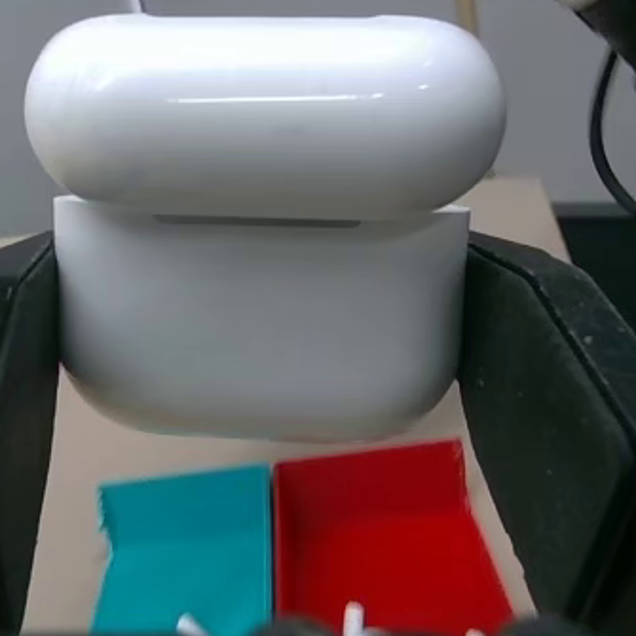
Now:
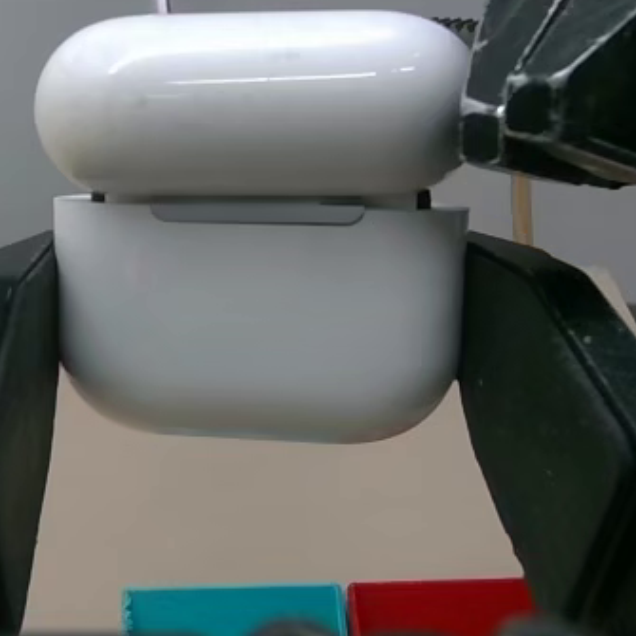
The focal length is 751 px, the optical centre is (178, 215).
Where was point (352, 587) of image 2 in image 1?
[276, 467]
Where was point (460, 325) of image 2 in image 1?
on the gripper
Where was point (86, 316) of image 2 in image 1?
moved
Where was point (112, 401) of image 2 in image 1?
on the gripper
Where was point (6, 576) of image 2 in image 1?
on the gripper
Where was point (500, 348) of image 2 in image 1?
on the gripper
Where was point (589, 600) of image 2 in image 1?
on the gripper
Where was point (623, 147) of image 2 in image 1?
on the gripper
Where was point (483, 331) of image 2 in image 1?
on the gripper
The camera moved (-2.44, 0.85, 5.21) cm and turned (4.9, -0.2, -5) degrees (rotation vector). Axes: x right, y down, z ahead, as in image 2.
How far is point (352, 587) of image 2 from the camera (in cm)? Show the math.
In image 1: (276, 467)
Lens distortion: too large to triangulate
Estimated depth ≈ 22.8 cm
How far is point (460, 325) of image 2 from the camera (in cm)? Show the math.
In image 1: it moves with the camera, so can't triangulate
Estimated depth ≈ 8.8 cm
